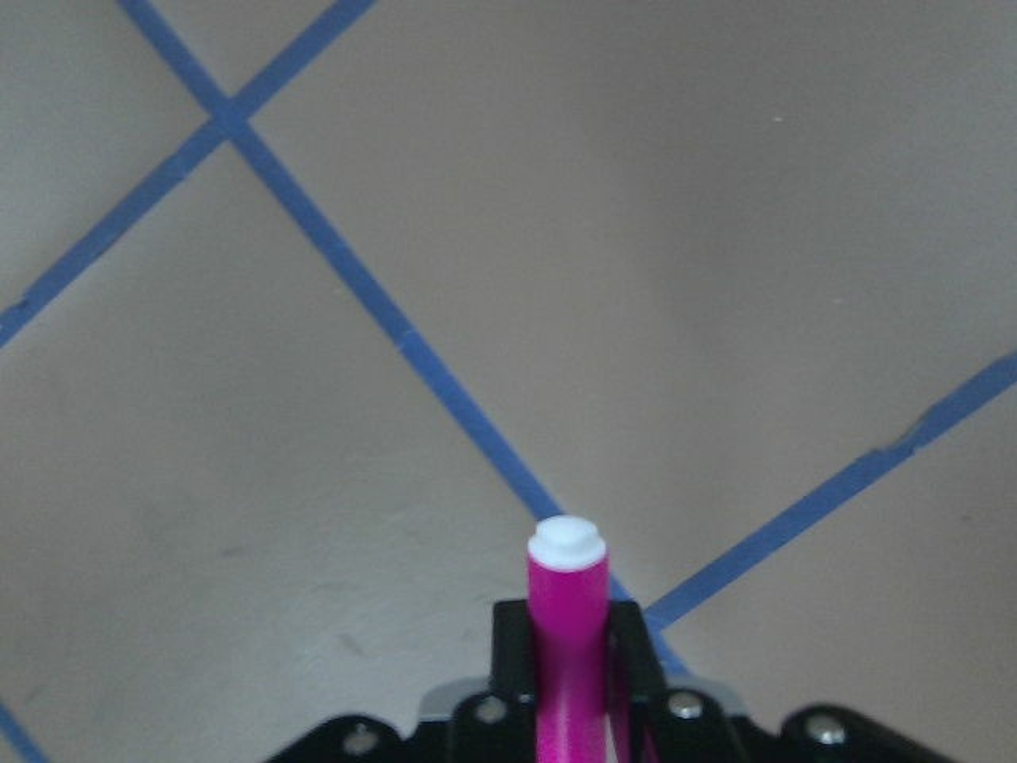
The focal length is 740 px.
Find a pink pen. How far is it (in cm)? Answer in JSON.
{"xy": [566, 547], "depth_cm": 14.1}
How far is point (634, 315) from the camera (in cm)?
25.7
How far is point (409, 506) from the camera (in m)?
0.274
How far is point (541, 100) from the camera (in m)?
0.254
